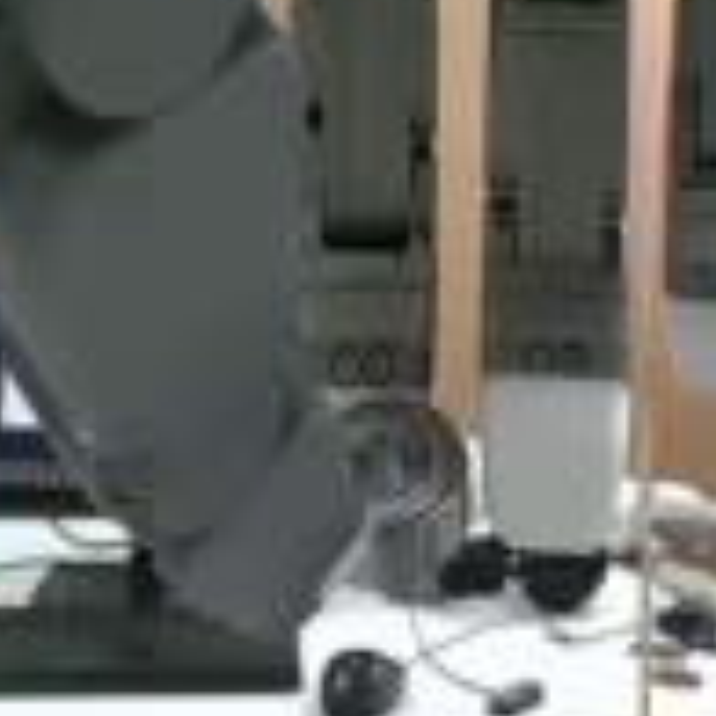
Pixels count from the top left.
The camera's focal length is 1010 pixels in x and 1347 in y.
In this image, the depth of the spot at column 273, row 697 is roughly 89 centimetres.
The photo places the spot at column 354, row 675 at a depth of 84 centimetres.
The photo places the spot at column 456, row 76 at a depth of 283 centimetres.
The photo places the spot at column 471, row 18 at a depth of 284 centimetres.
